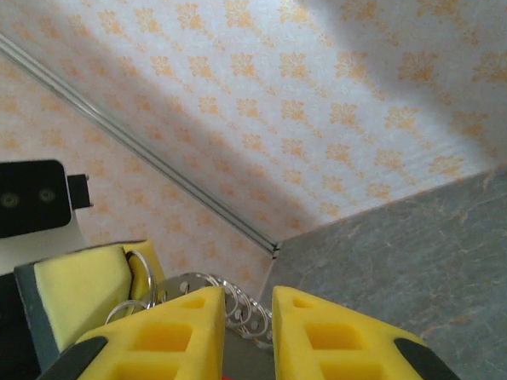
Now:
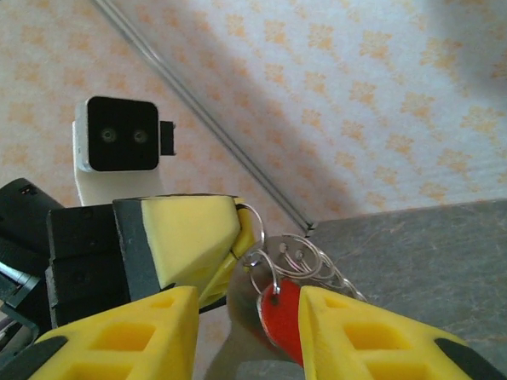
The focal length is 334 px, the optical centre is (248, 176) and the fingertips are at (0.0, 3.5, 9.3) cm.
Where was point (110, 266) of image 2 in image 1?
[21, 336]
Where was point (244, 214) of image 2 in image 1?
[134, 261]
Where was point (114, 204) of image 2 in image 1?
[15, 272]
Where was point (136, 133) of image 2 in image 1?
[42, 192]
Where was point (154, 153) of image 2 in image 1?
[66, 209]
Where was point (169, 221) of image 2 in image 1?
[61, 282]
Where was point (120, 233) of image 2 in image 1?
[23, 300]
